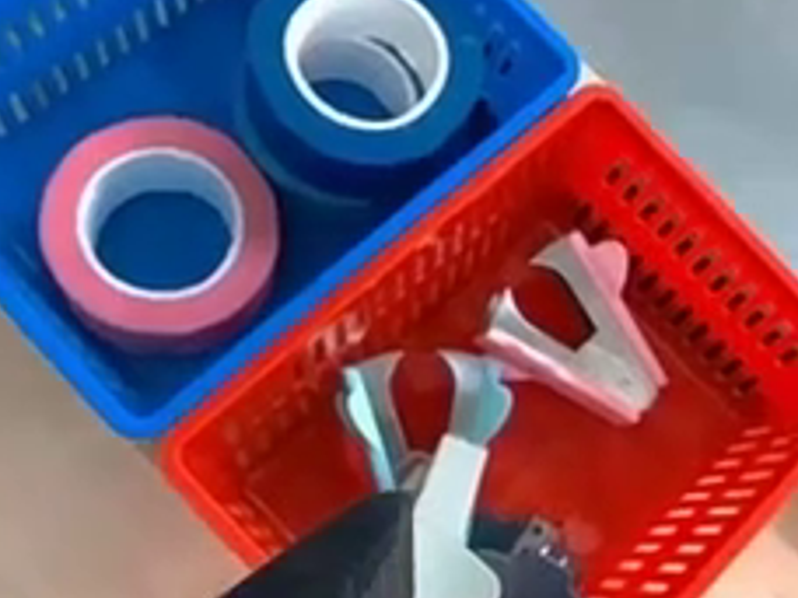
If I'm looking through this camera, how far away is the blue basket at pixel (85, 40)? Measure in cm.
31.0 centimetres from the camera.
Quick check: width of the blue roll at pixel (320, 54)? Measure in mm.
Roughly 62 millimetres.
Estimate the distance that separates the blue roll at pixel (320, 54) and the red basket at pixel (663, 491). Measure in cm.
It's about 15.7 centimetres.
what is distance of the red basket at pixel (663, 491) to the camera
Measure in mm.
About 329 millimetres from the camera.
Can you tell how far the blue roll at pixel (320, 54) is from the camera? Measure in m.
I'd say 0.310 metres.
